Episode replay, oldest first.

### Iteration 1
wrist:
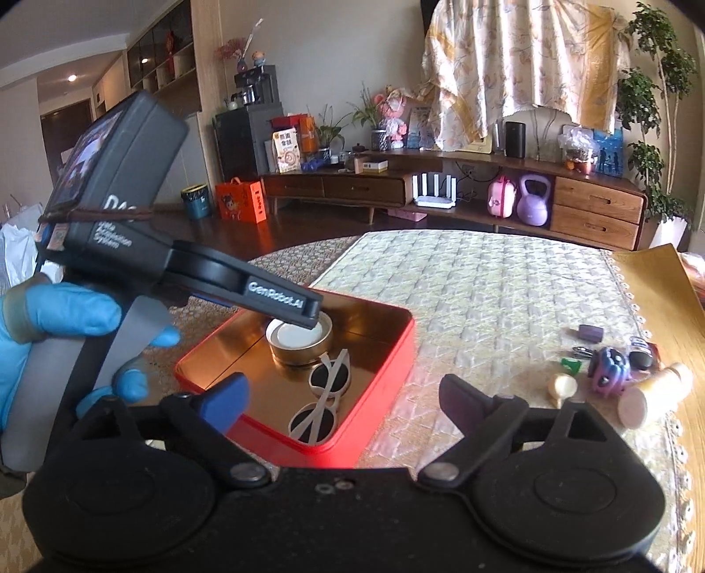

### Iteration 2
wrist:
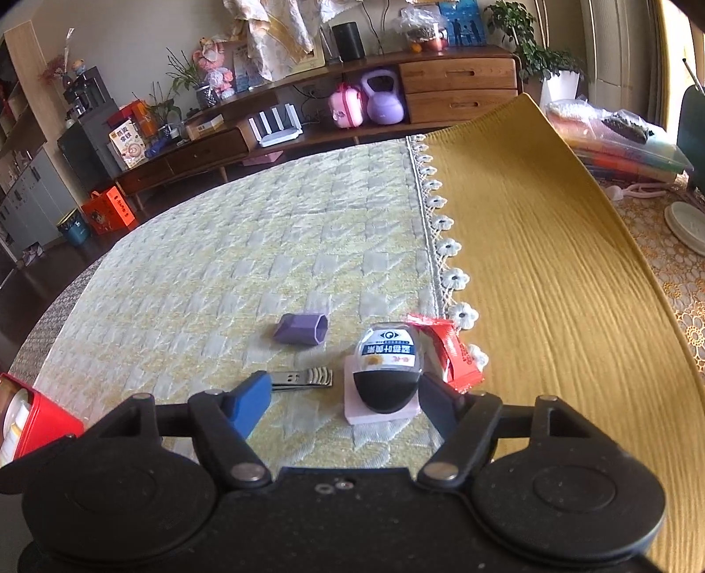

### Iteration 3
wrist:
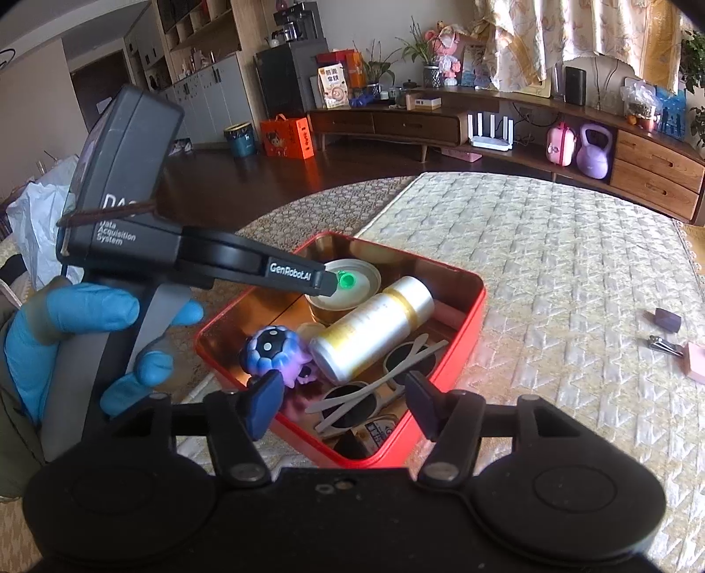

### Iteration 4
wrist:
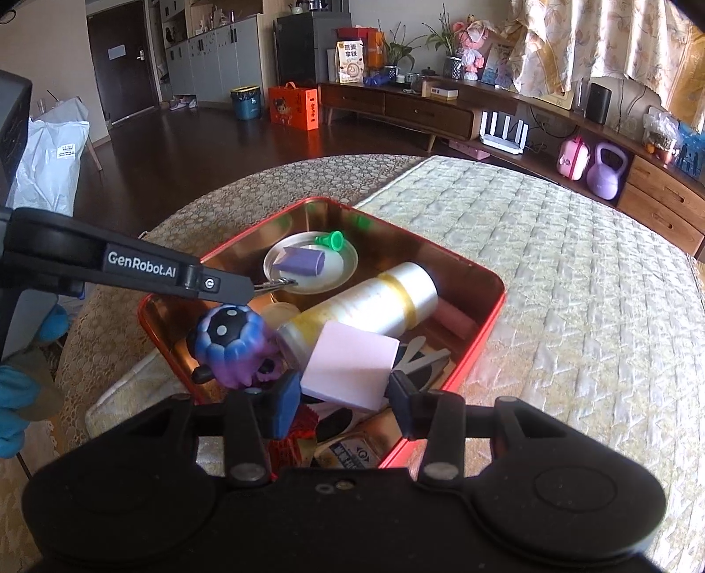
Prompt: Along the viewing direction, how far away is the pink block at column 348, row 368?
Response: As far as I can tell, the pink block at column 348, row 368 is 5.8 in from the camera.

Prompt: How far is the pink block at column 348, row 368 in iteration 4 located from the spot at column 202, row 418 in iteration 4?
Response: distance from the pink block at column 348, row 368 in iteration 4 to the spot at column 202, row 418 in iteration 4 is roughly 3.1 in

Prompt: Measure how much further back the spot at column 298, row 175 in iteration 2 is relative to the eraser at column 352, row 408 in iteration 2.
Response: The spot at column 298, row 175 in iteration 2 sits deeper in the scene than the eraser at column 352, row 408 in iteration 2, by 9.6 in.

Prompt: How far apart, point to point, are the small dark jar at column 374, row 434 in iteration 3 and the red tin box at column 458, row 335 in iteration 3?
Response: distance from the small dark jar at column 374, row 434 in iteration 3 to the red tin box at column 458, row 335 in iteration 3 is roughly 3.5 in

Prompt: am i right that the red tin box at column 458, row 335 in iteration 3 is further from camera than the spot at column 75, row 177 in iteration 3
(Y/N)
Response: Y

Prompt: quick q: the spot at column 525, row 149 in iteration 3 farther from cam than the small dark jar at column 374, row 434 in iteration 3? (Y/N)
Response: Y

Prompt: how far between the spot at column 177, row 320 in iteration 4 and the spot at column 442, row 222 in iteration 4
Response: The real-world distance between the spot at column 177, row 320 in iteration 4 and the spot at column 442, row 222 in iteration 4 is approximately 11.5 in.

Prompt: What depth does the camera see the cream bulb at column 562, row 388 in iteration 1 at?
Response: From the lens, the cream bulb at column 562, row 388 in iteration 1 is about 10.3 in away.

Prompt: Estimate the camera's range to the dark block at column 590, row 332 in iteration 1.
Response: The depth of the dark block at column 590, row 332 in iteration 1 is 12.9 in.

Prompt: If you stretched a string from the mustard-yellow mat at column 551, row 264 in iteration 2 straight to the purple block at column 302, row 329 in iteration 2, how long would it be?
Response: Going straight from the mustard-yellow mat at column 551, row 264 in iteration 2 to the purple block at column 302, row 329 in iteration 2 covers 7.5 in.

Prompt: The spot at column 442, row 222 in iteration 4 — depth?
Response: Relative to the camera, the spot at column 442, row 222 in iteration 4 sits at a depth of 14.2 in.

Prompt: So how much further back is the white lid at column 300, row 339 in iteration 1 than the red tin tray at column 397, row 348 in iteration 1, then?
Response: The extra depth of the white lid at column 300, row 339 in iteration 1 over the red tin tray at column 397, row 348 in iteration 1 is 2.9 in.

